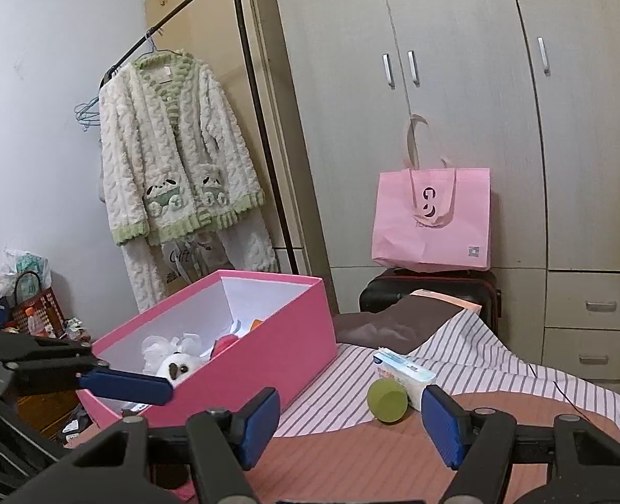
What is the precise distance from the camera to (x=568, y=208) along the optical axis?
86.6 centimetres

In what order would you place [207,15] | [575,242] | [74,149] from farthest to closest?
[74,149] → [207,15] → [575,242]

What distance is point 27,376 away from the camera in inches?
6.38

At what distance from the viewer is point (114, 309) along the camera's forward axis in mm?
1664

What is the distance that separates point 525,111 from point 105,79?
163.8 cm

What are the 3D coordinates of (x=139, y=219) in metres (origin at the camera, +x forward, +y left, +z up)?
(1.121, 0.534, 0.116)

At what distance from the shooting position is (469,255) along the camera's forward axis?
89.3 cm

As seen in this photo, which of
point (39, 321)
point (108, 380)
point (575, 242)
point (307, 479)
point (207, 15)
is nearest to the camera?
point (108, 380)

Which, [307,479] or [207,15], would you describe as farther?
[207,15]

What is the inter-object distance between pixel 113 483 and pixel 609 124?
3.663 feet

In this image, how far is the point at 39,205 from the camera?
4.490ft

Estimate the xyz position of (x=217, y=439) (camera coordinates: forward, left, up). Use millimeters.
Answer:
(82, 23, -44)

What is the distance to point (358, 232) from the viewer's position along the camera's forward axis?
4.012 ft

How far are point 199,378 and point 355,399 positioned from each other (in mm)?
180

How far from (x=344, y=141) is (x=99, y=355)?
0.931 metres

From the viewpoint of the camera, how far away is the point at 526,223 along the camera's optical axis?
37.15 inches

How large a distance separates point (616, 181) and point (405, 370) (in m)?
0.871

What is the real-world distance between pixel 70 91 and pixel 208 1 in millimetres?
729

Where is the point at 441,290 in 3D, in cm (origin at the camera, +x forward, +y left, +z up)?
(92.4, -32.9, -9.2)

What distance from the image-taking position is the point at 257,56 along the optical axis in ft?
4.325

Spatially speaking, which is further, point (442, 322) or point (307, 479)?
point (442, 322)

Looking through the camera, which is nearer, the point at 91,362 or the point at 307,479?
the point at 91,362

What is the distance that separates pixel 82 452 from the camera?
0.067 meters
